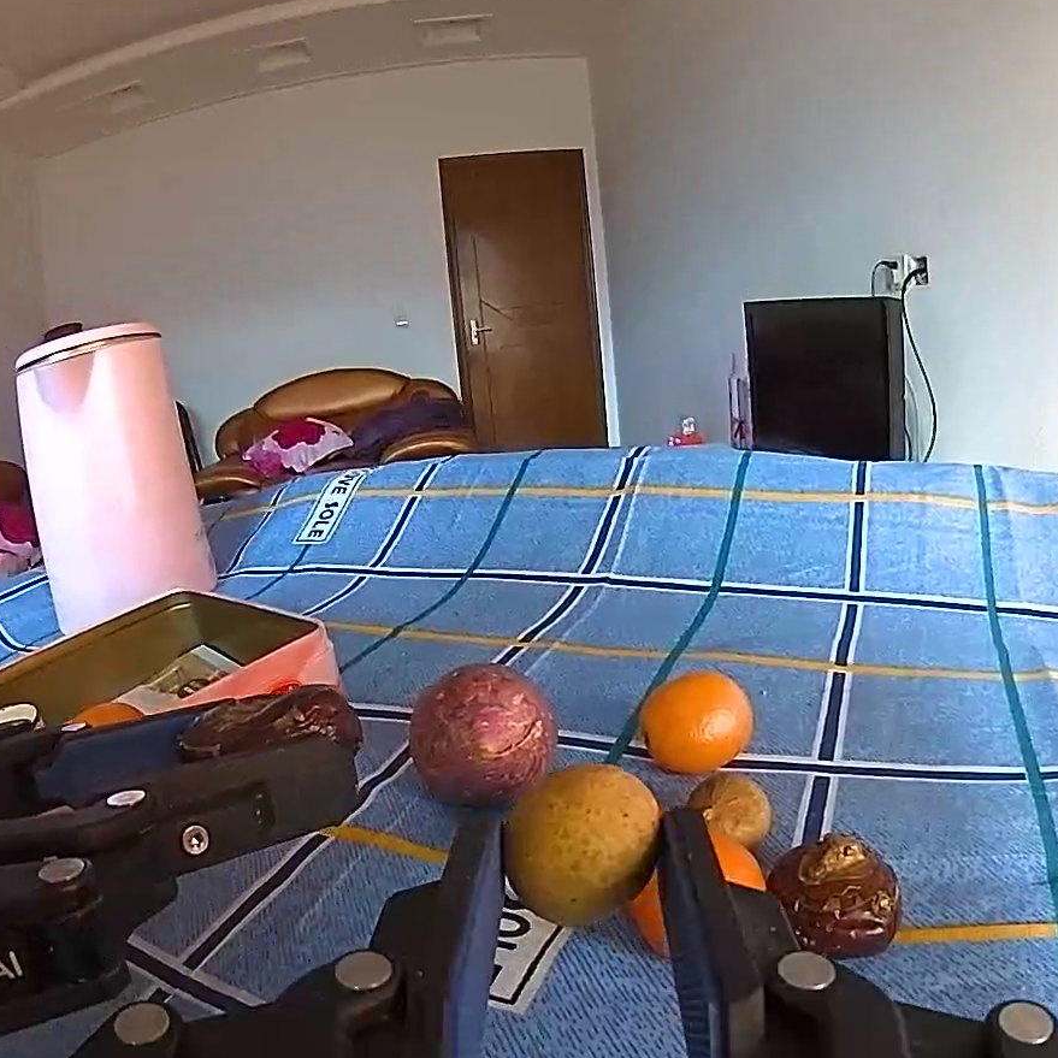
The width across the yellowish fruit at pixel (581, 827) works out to 1 inch.
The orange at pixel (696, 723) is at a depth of 10 inches.
